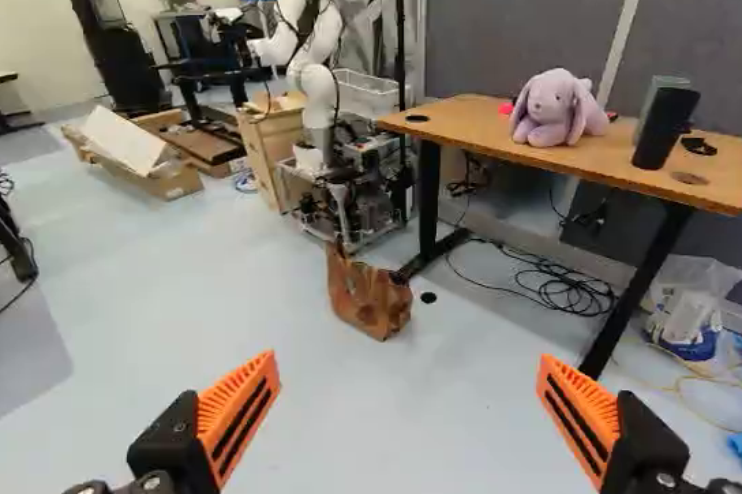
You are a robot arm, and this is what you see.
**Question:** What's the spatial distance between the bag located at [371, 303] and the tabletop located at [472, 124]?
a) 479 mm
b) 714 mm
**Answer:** b

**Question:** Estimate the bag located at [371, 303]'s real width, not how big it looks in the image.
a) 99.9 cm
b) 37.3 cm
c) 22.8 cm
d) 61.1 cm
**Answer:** b

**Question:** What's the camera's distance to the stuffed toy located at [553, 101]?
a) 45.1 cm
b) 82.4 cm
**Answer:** b

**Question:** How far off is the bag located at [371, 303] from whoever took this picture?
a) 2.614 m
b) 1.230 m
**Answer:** b

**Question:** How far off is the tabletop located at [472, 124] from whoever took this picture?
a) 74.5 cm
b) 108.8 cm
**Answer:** b

